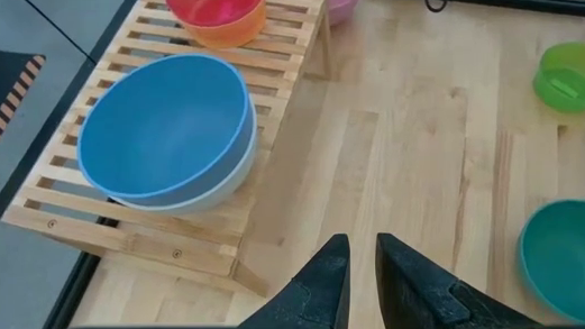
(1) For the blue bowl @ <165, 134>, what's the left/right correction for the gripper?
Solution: Probably 6.9 inches to the left.
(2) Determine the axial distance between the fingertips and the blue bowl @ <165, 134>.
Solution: Looks like 10.2 inches.
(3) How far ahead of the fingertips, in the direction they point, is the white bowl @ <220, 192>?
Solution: I'd say 7.5 inches.
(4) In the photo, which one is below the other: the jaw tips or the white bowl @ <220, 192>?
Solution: The jaw tips appear below the white bowl @ <220, 192> in the photo.
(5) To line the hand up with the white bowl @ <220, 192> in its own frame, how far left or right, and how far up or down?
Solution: You'd move 4.1 inches to the left and 2.1 inches down.
